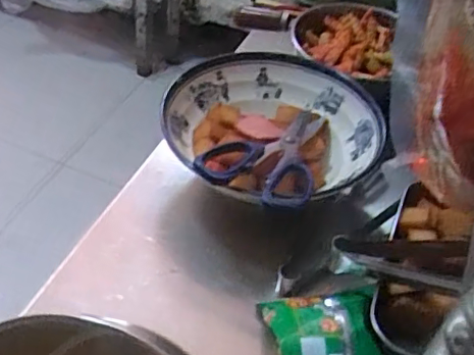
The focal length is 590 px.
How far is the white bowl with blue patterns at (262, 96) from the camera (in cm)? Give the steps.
Endpoints: (164, 94), (384, 148)
Real size: about 21.5 cm
Size in pixels = sqrt((384 - 164)^2 + (148 - 94)^2) = 227 px
Distance = focal length * real size / size in pixels = 590 * 21.5 / 227 = 55.9 cm
